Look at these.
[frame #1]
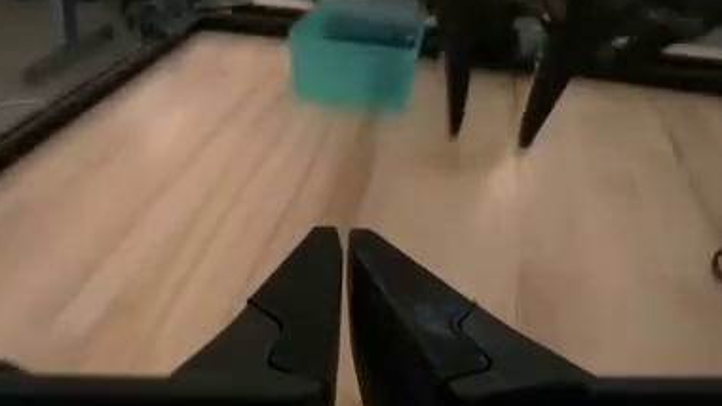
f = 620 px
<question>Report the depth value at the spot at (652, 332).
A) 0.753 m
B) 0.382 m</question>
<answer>B</answer>
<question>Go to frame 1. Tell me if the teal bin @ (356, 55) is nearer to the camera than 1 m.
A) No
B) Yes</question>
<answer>B</answer>
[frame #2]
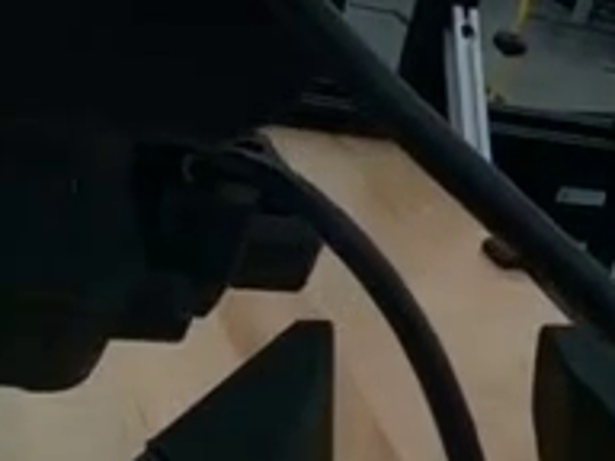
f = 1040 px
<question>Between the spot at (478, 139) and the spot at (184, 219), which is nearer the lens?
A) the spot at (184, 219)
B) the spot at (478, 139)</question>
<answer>A</answer>
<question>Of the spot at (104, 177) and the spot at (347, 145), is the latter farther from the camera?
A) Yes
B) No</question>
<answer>A</answer>
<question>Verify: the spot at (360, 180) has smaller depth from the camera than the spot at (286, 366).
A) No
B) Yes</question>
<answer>A</answer>
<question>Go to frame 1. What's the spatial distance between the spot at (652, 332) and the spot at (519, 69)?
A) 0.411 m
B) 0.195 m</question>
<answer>A</answer>
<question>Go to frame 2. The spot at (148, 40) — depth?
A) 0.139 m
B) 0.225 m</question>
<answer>A</answer>
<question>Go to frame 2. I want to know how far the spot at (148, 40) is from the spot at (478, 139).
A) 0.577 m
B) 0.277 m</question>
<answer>A</answer>
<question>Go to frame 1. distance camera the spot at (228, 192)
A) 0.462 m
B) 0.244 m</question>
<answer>A</answer>
